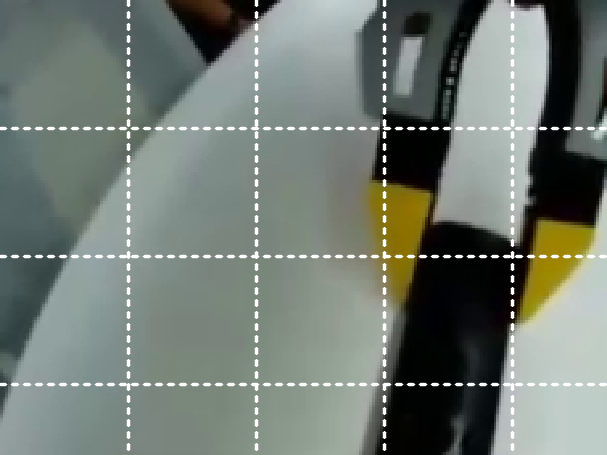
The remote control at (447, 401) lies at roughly 0.126 m from the camera.
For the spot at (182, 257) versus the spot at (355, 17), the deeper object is the spot at (355, 17).
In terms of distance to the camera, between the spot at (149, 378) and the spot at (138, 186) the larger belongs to the spot at (138, 186).
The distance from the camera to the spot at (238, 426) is 0.147 m.
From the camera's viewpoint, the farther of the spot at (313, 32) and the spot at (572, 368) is the spot at (313, 32).
